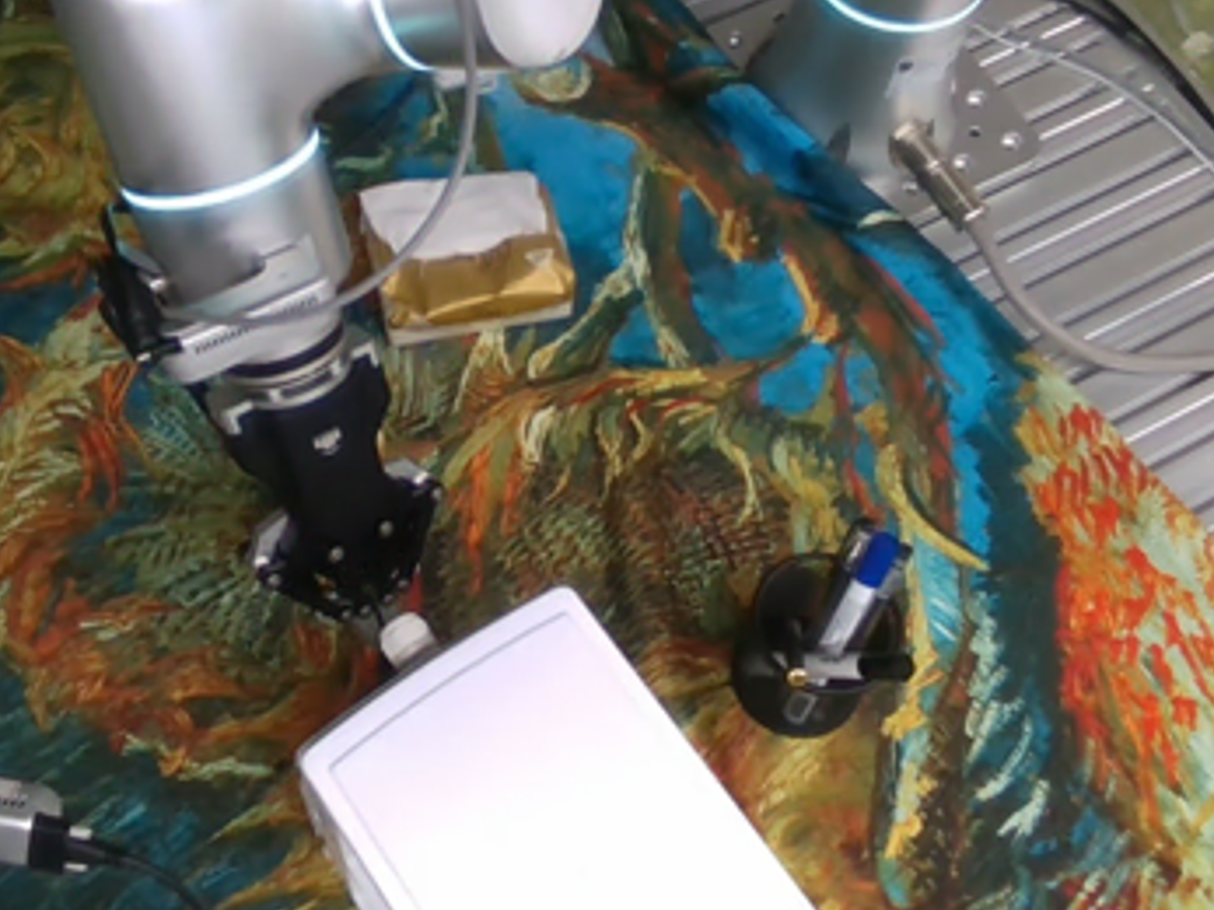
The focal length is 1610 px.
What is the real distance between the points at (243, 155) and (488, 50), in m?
0.126
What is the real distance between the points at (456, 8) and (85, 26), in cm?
16.8
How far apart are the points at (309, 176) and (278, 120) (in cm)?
4.7
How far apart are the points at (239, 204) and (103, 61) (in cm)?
8.9
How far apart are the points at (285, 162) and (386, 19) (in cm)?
8.5
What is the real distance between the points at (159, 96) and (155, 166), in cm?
3.6
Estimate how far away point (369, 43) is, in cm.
78.4
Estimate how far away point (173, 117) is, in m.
0.729
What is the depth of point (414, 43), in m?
0.776
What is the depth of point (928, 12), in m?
1.066
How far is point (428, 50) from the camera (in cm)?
77.8
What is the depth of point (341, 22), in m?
0.767
